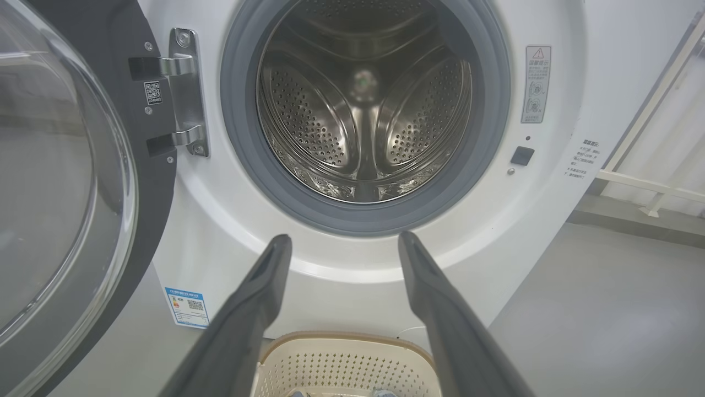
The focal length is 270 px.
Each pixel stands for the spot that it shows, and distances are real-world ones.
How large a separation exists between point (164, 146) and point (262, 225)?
0.161 m

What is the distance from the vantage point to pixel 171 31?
0.822 ft

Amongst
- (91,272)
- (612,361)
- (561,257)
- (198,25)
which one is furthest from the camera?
(561,257)

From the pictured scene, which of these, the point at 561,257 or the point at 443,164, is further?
the point at 561,257

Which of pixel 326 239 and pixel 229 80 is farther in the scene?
pixel 326 239

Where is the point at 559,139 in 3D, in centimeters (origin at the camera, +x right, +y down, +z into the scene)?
(23.3, -6.1, 29.9)

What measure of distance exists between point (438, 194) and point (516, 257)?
5.94 inches

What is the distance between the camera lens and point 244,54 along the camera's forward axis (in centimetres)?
26.8

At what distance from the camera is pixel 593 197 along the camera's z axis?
130.0 cm

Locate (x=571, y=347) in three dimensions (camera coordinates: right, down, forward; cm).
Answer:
(52.0, 36.9, 61.9)

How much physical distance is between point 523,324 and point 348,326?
0.481 m

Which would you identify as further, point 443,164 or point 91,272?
point 443,164

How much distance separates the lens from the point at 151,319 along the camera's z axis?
1.651 ft

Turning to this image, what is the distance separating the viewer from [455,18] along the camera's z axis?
251 millimetres

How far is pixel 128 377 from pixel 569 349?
2.995ft

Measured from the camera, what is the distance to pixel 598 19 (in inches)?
9.08

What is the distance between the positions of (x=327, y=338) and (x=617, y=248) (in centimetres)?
126.3

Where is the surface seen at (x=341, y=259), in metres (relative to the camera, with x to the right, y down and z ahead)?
(-0.020, 0.102, 0.410)

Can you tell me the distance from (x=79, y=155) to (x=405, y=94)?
0.535 meters

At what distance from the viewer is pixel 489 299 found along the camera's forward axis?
0.424 metres

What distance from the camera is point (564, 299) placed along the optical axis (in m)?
0.756

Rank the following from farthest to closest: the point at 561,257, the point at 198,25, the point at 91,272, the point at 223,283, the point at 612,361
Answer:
the point at 561,257 → the point at 612,361 → the point at 223,283 → the point at 198,25 → the point at 91,272

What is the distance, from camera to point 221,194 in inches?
13.91
